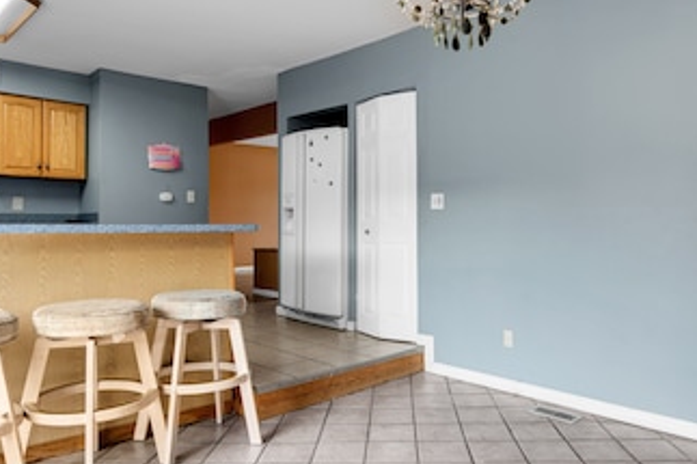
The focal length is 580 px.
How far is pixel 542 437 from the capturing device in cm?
282

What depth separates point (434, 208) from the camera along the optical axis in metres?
4.01

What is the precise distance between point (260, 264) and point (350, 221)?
303 centimetres

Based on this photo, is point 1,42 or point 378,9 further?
point 1,42

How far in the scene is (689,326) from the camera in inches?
109

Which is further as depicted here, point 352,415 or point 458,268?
point 458,268

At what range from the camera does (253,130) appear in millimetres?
7392

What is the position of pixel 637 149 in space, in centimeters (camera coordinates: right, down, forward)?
(156, -44, 295)

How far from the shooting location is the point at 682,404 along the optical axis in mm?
2788

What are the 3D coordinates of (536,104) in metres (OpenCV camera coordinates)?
(1.16, -0.78, 3.40)

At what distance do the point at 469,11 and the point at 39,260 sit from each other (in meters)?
2.06

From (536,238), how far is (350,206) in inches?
70.3

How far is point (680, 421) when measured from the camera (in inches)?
110

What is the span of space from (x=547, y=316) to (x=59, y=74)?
190 inches

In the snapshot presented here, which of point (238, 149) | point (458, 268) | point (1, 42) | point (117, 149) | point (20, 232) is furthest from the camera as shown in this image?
point (238, 149)

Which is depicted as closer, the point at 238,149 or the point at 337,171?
the point at 337,171

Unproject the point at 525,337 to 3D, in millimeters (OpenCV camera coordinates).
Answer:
(1102, 647, 3474)

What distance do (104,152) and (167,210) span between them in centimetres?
78

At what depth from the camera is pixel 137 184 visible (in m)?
5.69

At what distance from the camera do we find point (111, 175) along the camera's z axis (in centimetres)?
553

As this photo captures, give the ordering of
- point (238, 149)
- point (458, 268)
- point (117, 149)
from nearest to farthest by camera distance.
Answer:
point (458, 268), point (117, 149), point (238, 149)

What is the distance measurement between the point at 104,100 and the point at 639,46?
4.59 meters

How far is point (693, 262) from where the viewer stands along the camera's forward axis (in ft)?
9.03
